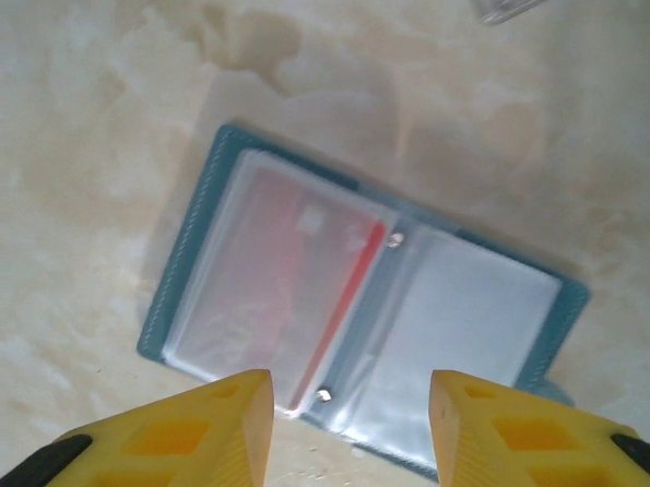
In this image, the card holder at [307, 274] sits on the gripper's left.
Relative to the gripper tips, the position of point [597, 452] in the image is lower.
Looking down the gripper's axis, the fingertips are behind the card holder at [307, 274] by 2.9 in.
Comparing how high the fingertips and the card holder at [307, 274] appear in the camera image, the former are lower.
